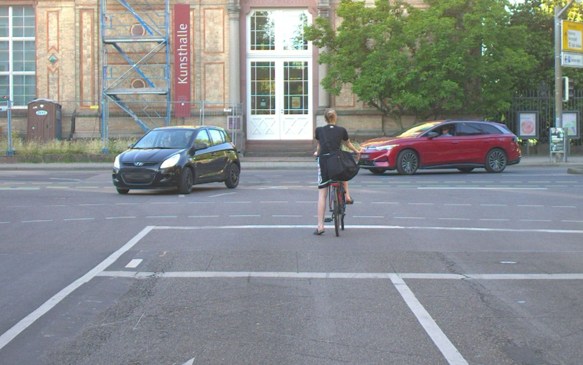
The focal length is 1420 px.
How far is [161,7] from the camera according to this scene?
5673 cm

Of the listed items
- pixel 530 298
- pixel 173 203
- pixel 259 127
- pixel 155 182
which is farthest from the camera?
pixel 259 127

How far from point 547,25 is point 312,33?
1151 cm

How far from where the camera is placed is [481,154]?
133ft

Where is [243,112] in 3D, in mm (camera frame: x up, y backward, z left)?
(2775, -56318, 1922)

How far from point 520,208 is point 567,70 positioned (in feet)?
110

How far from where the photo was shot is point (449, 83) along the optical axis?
5211 centimetres

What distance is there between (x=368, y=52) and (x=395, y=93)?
1.96 metres

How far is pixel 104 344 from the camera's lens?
10.0 meters

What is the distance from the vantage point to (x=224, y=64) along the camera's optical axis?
5686 cm

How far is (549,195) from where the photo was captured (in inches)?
1217

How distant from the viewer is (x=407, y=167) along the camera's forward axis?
3979cm

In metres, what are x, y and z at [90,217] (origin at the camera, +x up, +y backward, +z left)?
(-0.58, -23.88, 3.37)

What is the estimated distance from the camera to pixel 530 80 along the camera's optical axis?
60.2 meters

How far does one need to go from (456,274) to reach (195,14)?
130ft

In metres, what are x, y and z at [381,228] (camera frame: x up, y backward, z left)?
(-0.67, -20.82, -1.32)

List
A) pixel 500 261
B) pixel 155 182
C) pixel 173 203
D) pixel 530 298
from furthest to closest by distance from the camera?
1. pixel 155 182
2. pixel 173 203
3. pixel 500 261
4. pixel 530 298

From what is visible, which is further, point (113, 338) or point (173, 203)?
point (173, 203)

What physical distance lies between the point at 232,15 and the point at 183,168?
1055 inches

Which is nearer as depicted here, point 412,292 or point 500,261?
point 412,292

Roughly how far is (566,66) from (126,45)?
62.3ft

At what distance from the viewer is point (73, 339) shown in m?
10.2

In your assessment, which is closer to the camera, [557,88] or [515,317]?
[515,317]
